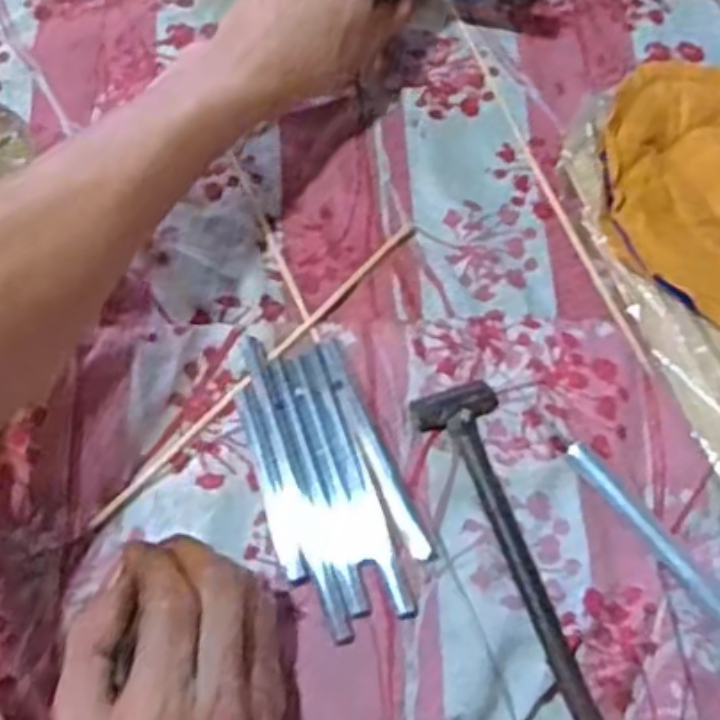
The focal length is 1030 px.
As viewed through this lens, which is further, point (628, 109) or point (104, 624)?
point (628, 109)

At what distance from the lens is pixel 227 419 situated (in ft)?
1.599

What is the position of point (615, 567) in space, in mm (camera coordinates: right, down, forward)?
(111, 89, 480)

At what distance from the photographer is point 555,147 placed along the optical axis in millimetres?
565

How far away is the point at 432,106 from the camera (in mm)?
570

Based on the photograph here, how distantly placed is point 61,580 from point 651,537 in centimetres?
26.1

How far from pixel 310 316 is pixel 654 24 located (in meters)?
0.284

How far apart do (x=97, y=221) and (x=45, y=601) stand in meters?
0.171

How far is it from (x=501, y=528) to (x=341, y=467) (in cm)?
7.7

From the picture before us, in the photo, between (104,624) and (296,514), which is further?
(296,514)

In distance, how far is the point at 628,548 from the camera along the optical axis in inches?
18.97

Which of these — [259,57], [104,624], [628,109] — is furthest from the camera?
[628,109]

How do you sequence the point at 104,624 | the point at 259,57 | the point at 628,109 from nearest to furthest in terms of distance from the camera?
the point at 104,624
the point at 259,57
the point at 628,109

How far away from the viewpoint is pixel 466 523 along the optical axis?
48.3 centimetres

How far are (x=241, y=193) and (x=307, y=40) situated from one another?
0.098m

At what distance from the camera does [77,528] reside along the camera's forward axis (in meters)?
0.468

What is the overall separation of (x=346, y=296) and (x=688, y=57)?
26.1cm

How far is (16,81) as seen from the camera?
561mm

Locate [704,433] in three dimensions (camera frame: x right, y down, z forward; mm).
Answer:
(160, 32, 503)

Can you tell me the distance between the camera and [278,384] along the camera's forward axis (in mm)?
493

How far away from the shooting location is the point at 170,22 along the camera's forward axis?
1.903ft

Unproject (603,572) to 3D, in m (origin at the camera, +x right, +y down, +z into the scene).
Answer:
(0.106, 0.091, 0.479)
